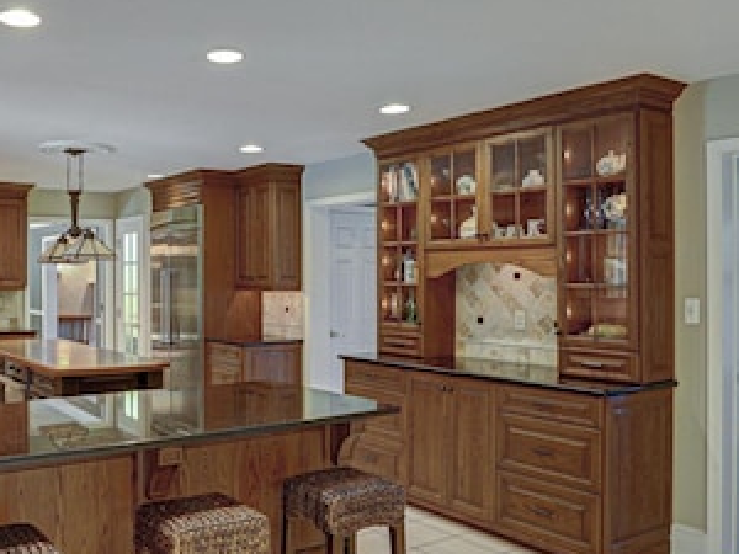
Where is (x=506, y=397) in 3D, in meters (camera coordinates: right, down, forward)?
(0.69, 0.63, 4.19)

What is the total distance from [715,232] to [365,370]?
2.13 m

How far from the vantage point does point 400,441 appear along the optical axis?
189 inches

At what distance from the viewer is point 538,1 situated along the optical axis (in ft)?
9.11

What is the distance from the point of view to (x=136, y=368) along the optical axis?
463 cm

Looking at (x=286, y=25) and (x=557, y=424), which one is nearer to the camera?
(x=286, y=25)

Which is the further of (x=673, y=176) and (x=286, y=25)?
(x=673, y=176)

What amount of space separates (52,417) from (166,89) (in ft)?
6.08

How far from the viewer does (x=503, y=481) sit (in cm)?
422

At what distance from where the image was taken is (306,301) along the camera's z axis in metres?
6.36

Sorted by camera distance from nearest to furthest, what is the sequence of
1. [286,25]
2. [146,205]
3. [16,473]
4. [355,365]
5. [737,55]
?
[16,473]
[286,25]
[737,55]
[355,365]
[146,205]

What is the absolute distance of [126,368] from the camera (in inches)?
181

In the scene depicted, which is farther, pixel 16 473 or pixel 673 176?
pixel 673 176

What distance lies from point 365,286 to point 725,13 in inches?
159

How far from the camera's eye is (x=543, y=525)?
13.3ft

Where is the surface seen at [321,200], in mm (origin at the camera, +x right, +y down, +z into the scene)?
(-415, -620, 6258)

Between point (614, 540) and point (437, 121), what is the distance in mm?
2472

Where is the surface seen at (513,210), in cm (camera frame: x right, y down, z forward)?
(80, -38, 463)

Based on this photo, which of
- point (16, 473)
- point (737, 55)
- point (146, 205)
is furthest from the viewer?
point (146, 205)

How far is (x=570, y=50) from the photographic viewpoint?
11.2 feet

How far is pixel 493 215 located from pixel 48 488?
3024mm

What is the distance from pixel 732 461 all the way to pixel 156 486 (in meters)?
2.93

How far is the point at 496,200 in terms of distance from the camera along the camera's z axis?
466cm
